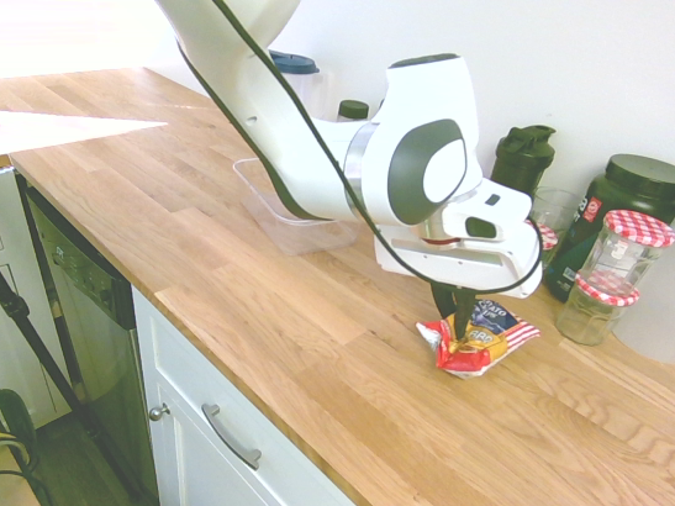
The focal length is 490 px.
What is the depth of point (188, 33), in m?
0.314
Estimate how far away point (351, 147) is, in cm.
42.3
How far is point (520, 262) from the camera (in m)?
0.489
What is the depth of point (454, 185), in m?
0.433
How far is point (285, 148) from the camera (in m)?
0.457
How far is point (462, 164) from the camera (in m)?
0.434
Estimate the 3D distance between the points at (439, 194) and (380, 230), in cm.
18.1
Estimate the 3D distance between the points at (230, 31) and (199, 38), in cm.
3.1
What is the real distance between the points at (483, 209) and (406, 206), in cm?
12.1
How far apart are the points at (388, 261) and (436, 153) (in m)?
0.234
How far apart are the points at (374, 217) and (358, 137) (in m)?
0.071
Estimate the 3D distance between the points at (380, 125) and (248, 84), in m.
0.116
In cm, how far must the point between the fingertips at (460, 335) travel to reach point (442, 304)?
5.8
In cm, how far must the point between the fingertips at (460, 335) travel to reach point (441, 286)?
8.5
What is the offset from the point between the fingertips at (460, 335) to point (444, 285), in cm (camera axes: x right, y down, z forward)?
-3.6, -6.4, -4.7
